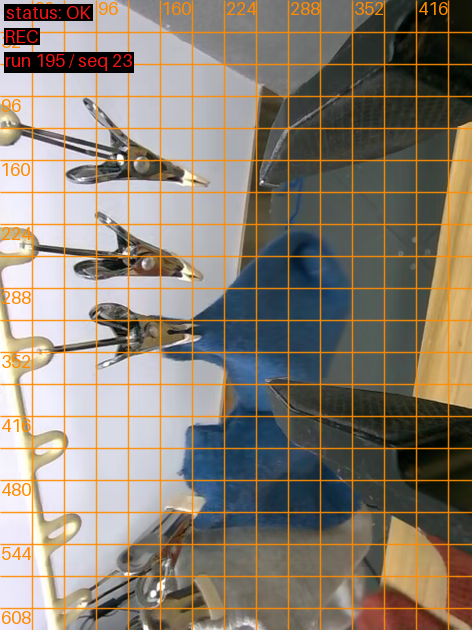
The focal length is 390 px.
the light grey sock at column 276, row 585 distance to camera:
224mm.
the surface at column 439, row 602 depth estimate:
280mm.
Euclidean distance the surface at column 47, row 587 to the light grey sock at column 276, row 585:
132mm.
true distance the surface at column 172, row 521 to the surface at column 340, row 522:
137mm.
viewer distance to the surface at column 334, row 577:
243mm.
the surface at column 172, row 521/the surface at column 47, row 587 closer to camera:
The surface at column 47, row 587.
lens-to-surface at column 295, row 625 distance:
212mm.
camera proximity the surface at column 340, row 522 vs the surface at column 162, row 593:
The surface at column 162, row 593.
